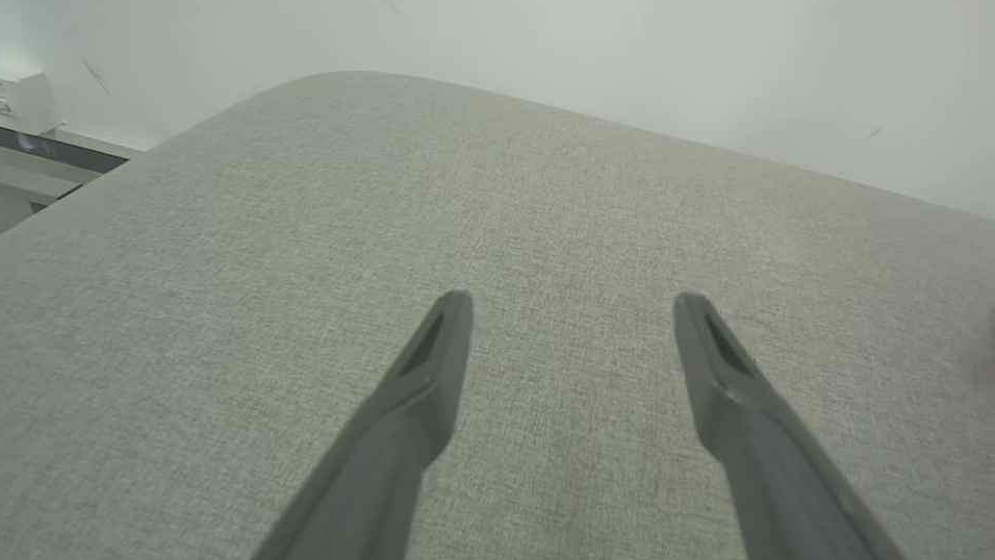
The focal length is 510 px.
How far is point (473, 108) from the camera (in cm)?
39.4
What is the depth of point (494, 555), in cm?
15.5
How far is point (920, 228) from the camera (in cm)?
34.7
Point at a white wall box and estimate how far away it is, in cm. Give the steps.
Pixel: (9, 94)
Edges: (4, 62), (32, 133)
Size in pixels = √((32 - 4)² + (133 - 62)²) = 76 px
Actual size ≈ 10.6 cm
Distance = focal length · actual size / size in pixels = 510 · 10.6 / 76 = 71.1 cm
